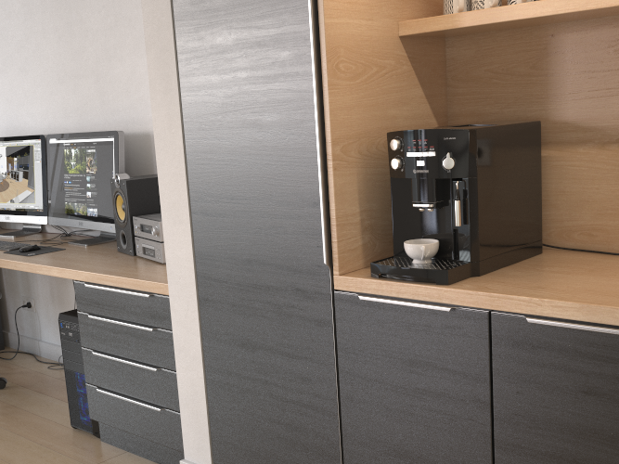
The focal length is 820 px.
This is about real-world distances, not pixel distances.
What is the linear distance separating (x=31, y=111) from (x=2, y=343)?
1478mm

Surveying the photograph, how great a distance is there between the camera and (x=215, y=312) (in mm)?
2719

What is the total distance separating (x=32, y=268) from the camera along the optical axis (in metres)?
3.49

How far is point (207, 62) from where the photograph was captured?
8.40 feet

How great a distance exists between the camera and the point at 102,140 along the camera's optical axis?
3.77 meters

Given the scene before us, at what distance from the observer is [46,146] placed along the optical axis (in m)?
4.18

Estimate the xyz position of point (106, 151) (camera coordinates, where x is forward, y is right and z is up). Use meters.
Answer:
(3.75, -0.93, 0.37)

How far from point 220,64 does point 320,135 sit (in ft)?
1.49

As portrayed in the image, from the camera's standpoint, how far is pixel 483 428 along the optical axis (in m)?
2.09

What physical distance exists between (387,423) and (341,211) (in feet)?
2.00

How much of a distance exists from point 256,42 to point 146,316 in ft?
3.71

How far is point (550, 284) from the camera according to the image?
2.07m

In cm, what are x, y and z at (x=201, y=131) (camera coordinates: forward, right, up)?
(263, -34, 32)

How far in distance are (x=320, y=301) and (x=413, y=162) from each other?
486 millimetres

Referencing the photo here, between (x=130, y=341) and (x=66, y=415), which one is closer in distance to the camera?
(x=130, y=341)

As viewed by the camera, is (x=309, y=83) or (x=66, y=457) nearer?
(x=309, y=83)

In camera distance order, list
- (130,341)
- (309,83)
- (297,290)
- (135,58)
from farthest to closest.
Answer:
(135,58) > (130,341) > (297,290) > (309,83)

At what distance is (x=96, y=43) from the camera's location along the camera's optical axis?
393cm

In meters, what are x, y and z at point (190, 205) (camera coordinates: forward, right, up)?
(2.72, -0.39, 0.09)

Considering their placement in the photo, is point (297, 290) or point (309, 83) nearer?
point (309, 83)

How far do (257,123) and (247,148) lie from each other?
0.09 metres

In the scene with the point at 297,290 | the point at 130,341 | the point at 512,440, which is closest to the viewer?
the point at 512,440

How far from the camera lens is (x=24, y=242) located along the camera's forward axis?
4.15 m
